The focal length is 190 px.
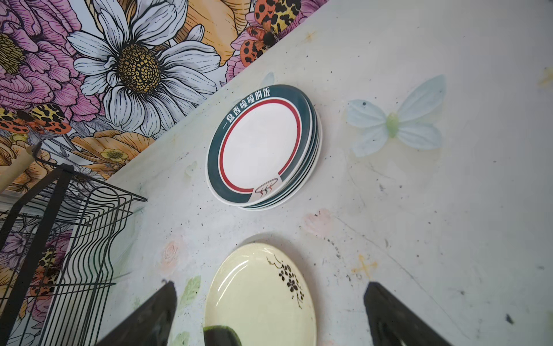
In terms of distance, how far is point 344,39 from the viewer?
309 mm

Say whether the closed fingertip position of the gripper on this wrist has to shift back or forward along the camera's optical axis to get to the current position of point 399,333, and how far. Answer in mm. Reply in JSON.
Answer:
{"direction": "back", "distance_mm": 26}

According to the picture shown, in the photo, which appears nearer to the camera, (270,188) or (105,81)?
(270,188)

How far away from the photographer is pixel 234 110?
0.328 meters

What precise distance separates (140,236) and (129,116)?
280mm

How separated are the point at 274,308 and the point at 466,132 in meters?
0.262

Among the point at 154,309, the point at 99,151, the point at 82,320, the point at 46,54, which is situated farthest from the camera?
the point at 99,151

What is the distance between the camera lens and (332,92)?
0.285 metres

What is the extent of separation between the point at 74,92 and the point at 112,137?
12.7 centimetres

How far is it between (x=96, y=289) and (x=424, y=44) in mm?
737

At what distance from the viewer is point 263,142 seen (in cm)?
28.7

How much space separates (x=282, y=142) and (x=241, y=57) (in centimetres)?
28.0

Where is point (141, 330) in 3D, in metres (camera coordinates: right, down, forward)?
(-0.045, 0.048, 0.067)

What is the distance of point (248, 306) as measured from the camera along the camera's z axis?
0.243 m

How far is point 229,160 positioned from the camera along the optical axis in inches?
12.13

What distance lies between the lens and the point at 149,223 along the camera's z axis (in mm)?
424

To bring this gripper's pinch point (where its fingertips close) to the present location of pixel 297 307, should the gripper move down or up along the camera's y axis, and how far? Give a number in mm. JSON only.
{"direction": "down", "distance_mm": 74}

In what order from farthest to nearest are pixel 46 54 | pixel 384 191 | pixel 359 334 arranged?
1. pixel 46 54
2. pixel 384 191
3. pixel 359 334

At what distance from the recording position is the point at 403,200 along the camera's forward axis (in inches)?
7.75

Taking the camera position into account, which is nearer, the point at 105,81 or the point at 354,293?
the point at 354,293

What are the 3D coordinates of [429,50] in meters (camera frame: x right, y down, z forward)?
(0.192, -0.151, 0.234)

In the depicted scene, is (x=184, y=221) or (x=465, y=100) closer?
(x=465, y=100)

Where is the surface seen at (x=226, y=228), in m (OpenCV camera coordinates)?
(-0.070, 0.067, 0.307)

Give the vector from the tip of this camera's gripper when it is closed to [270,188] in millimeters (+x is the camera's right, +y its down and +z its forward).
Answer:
(0, -44, 142)

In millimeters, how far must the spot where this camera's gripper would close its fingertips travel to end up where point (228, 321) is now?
199

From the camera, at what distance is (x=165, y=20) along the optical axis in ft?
1.151

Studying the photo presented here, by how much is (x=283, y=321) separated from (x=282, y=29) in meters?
0.481
